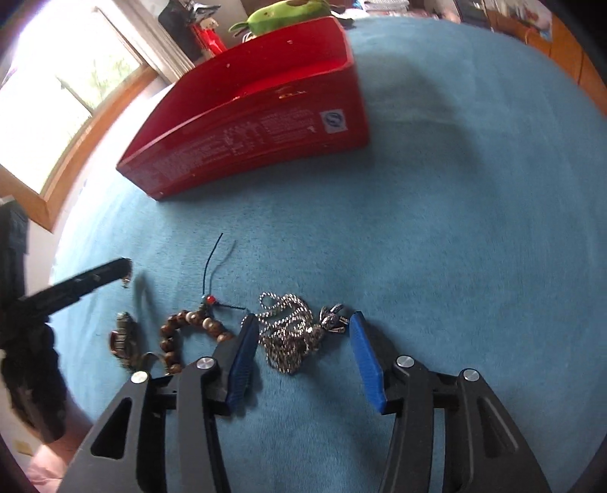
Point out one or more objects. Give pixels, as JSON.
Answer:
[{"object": "silver chain", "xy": [288, 338]}]

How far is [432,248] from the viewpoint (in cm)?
11.8

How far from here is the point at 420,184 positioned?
0.133 m

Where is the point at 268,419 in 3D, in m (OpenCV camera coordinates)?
(-0.021, 0.094, 0.113)

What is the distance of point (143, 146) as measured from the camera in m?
0.207

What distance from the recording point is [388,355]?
0.080 meters

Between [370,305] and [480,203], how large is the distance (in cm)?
9.9

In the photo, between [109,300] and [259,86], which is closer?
[109,300]

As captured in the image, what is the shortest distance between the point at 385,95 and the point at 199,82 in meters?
0.291

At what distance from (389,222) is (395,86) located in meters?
0.165

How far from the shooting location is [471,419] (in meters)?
0.043

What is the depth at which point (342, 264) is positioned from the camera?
13.2 centimetres

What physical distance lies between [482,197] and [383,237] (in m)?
0.078

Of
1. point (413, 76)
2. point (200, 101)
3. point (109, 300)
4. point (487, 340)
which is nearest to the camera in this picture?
point (487, 340)

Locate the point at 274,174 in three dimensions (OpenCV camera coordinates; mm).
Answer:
(-22, -67, 174)

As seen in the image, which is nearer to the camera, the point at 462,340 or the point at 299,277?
the point at 462,340

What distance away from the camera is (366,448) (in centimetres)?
9.1

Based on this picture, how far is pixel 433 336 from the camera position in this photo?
4.05 inches
